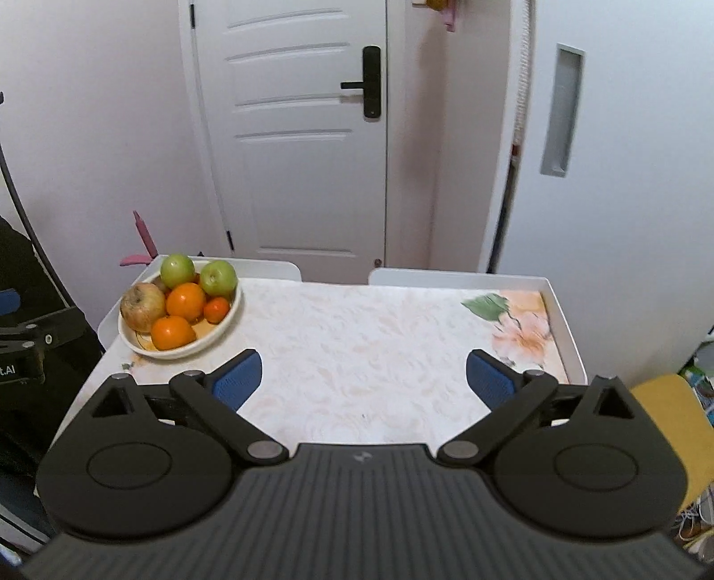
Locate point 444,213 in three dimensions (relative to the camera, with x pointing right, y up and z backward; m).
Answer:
(0.254, 0.186, -0.989)

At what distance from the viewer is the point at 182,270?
0.423 metres

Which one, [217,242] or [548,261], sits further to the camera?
[217,242]

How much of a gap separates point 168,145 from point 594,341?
1519 millimetres

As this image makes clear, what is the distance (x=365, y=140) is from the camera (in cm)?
120.2

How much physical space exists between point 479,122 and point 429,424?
497mm

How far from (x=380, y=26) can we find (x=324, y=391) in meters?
1.148

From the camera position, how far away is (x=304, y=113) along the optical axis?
1.158 meters

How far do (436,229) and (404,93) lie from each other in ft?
1.716

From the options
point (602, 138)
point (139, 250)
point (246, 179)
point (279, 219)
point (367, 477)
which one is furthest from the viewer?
point (279, 219)

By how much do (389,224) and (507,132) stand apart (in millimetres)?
1021

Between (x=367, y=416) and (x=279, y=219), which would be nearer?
(x=367, y=416)

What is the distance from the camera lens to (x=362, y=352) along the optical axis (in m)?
0.404

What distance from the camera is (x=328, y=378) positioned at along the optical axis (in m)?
0.373

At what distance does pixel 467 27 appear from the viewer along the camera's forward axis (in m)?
0.526

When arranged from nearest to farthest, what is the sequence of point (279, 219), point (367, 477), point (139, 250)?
point (367, 477)
point (139, 250)
point (279, 219)

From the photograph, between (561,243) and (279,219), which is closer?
(561,243)

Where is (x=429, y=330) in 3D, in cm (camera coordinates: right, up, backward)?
(9.0, -7.4, -43.1)

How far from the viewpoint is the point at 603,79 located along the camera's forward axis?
0.318m

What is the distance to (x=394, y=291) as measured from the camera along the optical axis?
48.8cm

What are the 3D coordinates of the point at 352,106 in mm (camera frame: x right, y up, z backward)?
(-35, 620, -1124)

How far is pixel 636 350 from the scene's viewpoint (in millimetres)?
649

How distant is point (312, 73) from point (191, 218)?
0.788 metres
